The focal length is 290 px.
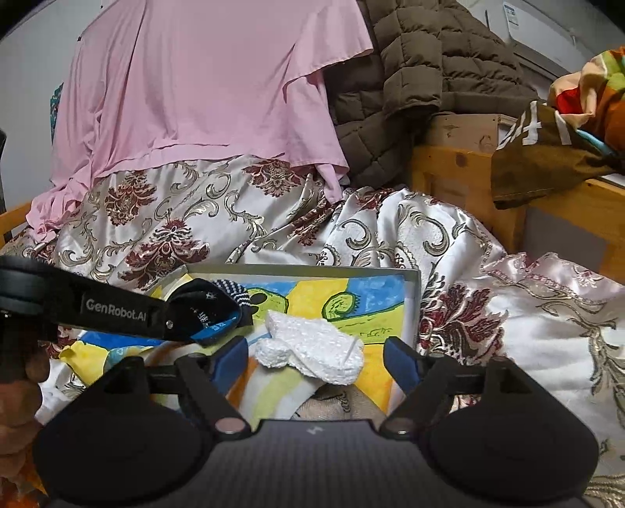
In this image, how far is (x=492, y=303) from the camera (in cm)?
20.9

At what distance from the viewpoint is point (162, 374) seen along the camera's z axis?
79 mm

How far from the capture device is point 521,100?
42.3cm

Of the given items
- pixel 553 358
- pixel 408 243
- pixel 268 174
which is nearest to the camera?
pixel 553 358

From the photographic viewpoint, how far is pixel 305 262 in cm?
45.8

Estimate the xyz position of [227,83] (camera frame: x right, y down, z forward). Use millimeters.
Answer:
(-297, -631, 789)

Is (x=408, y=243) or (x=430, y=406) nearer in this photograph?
(x=430, y=406)

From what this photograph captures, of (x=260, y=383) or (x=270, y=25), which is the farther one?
(x=270, y=25)

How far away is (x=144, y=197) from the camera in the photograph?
1.855 ft

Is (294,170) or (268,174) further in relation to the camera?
(294,170)

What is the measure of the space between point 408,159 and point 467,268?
39.3 cm

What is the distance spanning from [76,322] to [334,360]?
0.114 m

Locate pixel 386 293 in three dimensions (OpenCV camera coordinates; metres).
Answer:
(0.075, 0.023, 0.307)

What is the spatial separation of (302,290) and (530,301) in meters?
0.251

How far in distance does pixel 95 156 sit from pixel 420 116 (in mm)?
1021

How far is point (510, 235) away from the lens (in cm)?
33.1

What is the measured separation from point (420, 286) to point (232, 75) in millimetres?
931

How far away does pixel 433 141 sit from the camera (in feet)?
1.672

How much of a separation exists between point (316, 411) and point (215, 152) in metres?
0.712

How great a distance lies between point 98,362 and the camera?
0.249m

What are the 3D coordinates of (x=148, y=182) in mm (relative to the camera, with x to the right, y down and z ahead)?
(-405, -215, 592)

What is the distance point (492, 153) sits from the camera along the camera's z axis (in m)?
0.367

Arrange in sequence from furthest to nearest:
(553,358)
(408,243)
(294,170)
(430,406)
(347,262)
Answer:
(294,170) → (347,262) → (408,243) → (553,358) → (430,406)
